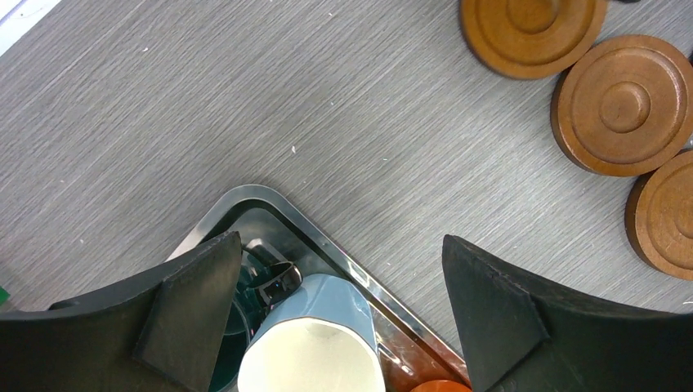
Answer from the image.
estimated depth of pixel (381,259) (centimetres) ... 30
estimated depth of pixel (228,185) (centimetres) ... 30
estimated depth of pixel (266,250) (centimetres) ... 30
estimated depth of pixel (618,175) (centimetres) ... 28
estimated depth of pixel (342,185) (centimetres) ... 30
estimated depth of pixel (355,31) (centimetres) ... 28
